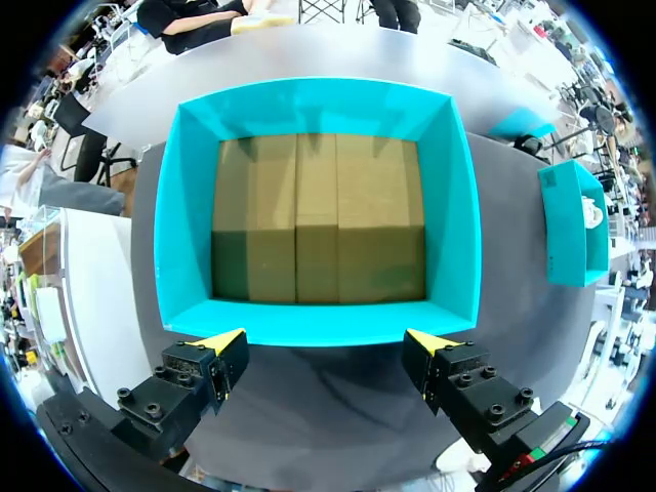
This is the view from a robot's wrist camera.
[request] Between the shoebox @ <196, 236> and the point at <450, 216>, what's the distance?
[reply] Looks like 36 cm.
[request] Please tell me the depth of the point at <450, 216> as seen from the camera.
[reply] The camera is 25 cm from the point at <450, 216>.
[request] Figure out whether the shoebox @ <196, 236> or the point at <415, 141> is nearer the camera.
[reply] Closer: the shoebox @ <196, 236>
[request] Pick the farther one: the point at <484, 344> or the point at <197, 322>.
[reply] The point at <484, 344> is more distant.
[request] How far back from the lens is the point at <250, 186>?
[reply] Somewhere near 33 cm.
